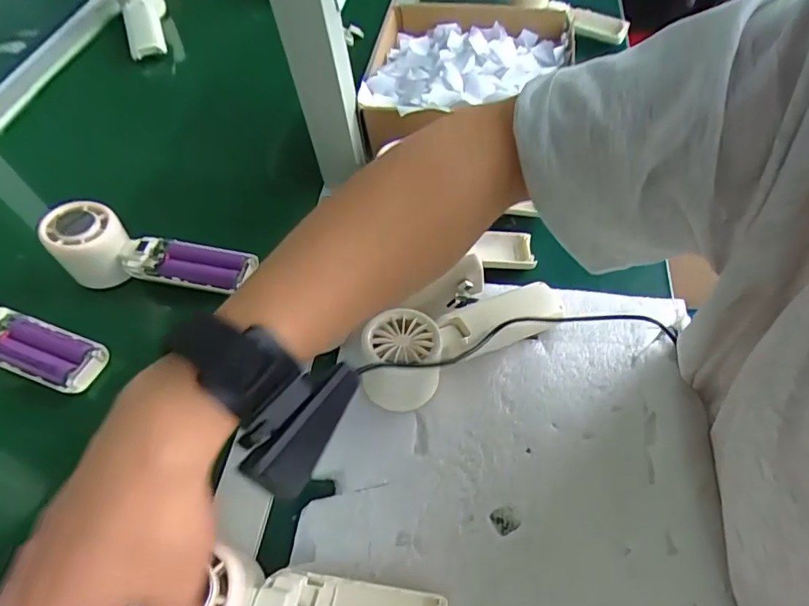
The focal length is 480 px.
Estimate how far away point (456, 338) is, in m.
0.333
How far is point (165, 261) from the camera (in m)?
0.398
